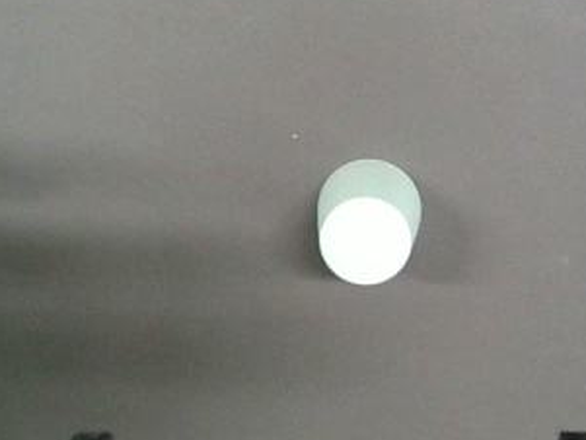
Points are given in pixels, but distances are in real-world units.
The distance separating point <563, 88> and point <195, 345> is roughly 33.1 cm.
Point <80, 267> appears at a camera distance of 58.3 cm.
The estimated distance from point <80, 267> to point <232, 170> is 13.9 cm.
